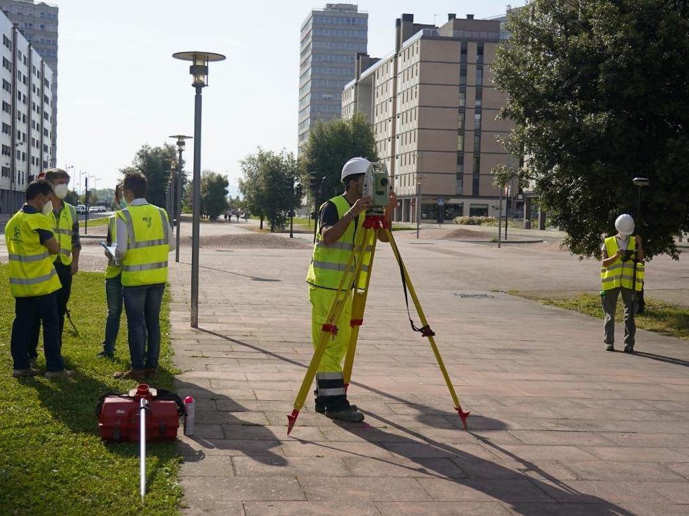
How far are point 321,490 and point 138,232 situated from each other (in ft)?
11.4

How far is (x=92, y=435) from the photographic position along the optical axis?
16.5 feet

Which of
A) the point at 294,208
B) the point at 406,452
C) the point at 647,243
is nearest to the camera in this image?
the point at 406,452

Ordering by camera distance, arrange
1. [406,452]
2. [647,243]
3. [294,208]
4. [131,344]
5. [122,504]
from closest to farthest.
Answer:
[122,504] < [406,452] < [131,344] < [647,243] < [294,208]

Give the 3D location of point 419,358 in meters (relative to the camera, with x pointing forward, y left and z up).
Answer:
(9.03, -0.83, -1.12)

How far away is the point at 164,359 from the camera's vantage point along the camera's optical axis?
8.00 metres

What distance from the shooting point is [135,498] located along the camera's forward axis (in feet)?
12.9

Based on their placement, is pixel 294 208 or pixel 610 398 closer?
pixel 610 398

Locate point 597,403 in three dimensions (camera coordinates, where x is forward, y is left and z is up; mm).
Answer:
(7008, -2169, -1246)

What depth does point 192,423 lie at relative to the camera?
5.25m

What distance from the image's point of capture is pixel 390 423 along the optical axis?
595cm

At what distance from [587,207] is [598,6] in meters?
3.50

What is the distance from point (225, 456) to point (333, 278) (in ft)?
5.42

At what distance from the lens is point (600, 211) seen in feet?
48.6

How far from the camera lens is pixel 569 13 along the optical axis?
48.9 feet

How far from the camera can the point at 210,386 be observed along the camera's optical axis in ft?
22.5

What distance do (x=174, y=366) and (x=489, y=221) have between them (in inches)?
2768

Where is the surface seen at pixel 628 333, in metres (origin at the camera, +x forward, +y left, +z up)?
(10.40, -3.62, -0.96)

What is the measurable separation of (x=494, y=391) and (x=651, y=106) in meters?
8.07

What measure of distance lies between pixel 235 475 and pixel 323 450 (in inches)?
31.3

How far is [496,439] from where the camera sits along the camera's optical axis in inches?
221

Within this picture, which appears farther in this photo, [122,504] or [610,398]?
[610,398]

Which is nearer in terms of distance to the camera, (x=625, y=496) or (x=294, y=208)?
(x=625, y=496)
